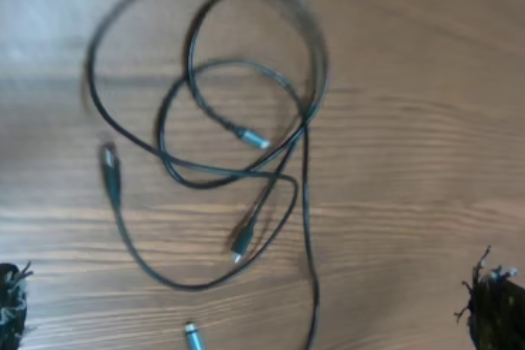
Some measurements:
> Estimate the distance from the fingertips to the small plug at <245, 235>.
a. 17.0 centimeters
b. 32.0 centimeters
b
